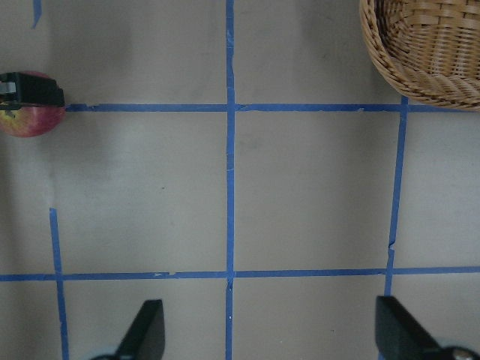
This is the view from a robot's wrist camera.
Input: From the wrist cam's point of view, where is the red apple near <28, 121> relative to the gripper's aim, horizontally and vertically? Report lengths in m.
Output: Left 0.258 m / up 0.098 m.
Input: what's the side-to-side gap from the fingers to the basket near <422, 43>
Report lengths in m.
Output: Right 0.220 m.
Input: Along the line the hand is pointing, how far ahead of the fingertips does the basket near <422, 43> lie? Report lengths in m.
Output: 0.312 m.
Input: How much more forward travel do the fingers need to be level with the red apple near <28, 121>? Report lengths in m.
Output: 0.253 m.
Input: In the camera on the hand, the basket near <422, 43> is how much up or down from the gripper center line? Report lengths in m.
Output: Up 0.201 m.
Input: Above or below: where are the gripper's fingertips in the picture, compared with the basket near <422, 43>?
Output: Below.
